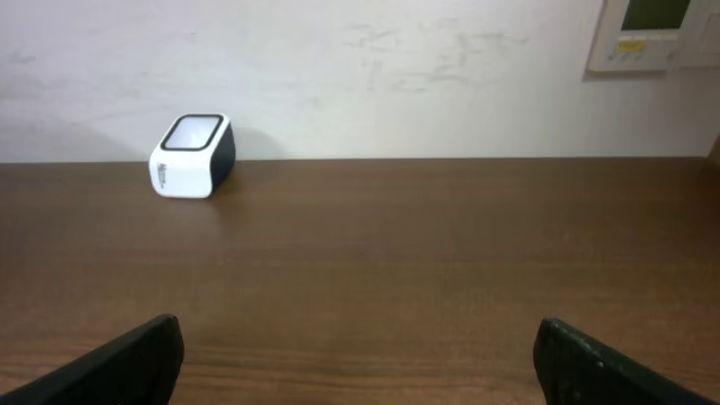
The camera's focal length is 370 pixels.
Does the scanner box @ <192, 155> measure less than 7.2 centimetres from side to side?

no

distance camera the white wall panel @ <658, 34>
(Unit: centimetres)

The white wall panel @ <658, 34> is at a depth of 53.2 centimetres.

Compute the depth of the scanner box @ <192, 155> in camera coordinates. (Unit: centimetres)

The camera sees the scanner box @ <192, 155> at a depth of 49.7 centimetres.

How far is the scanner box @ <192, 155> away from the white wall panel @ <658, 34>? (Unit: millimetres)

The scanner box @ <192, 155> and the white wall panel @ <658, 34> are 694 millimetres apart.

